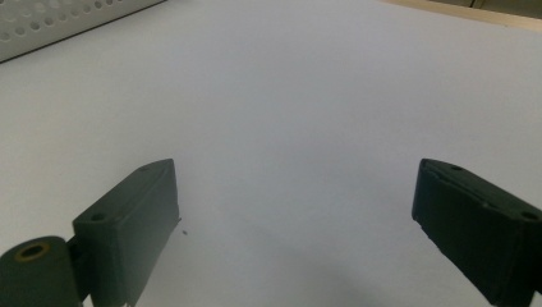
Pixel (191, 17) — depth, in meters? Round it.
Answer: Around 0.36 meters
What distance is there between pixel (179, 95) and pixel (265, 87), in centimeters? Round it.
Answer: Around 8 centimeters
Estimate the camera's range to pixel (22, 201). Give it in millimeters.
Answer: Around 176 millimeters
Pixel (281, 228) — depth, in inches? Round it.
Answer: Around 6 inches
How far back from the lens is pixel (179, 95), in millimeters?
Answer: Around 245 millimeters
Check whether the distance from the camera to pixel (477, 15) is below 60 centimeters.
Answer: Yes
